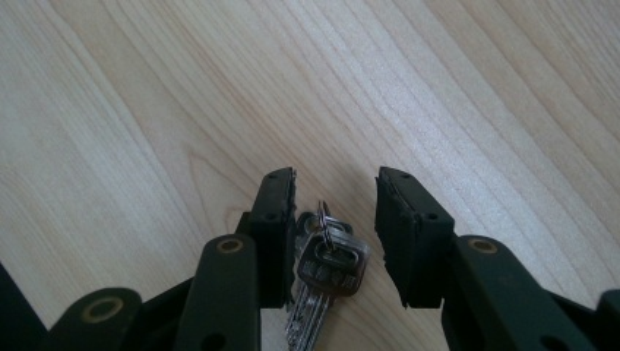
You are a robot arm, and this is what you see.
Query: Estimate how far the wooden table located at 146,110 lies from the spot at 326,70 in the physical scene. A rough figure will do. Use a full sentence.
Result: The distance from the spot at 326,70 to the wooden table located at 146,110 is 8 cm.
Query: how about the spot at 89,274, is it farther than 30 cm from the camera
Reply YES or NO.
Result: NO
Query: The wooden table located at 146,110 is how far from the camera? A rough figure will do. Use a full sentence.
Result: Seen from the camera, the wooden table located at 146,110 lies at a depth of 13 cm.
Query: How far does the spot at 21,211 lie from the point of view of this shot? A rough figure will do. Use a full sentence.
Result: Along the camera's viewing axis, the spot at 21,211 is 14 cm out.
